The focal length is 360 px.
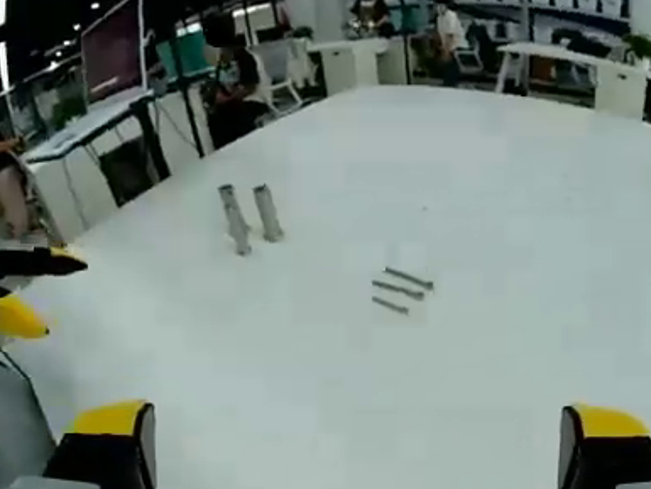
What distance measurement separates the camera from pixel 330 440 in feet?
0.66

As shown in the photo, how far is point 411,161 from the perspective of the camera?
0.48 meters

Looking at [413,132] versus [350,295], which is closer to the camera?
[350,295]

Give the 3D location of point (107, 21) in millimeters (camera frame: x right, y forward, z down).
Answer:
(-528, 614, -534)

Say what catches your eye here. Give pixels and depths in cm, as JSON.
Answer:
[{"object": "cotter pins", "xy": [391, 286], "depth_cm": 30.0}]

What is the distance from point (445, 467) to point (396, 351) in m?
0.10

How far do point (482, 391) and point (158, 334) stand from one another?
0.27 metres

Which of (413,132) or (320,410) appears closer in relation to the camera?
(320,410)

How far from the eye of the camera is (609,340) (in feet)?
0.69

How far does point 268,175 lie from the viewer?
509mm

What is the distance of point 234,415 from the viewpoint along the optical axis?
224 millimetres

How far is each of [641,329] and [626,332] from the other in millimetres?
20

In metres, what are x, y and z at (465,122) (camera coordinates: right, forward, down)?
(0.249, 0.580, -0.220)

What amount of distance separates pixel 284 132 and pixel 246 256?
356 mm

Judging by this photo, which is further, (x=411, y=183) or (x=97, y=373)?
(x=411, y=183)

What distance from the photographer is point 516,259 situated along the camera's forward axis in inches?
11.76

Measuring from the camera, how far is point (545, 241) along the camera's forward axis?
31.2cm

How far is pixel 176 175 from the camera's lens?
576 mm
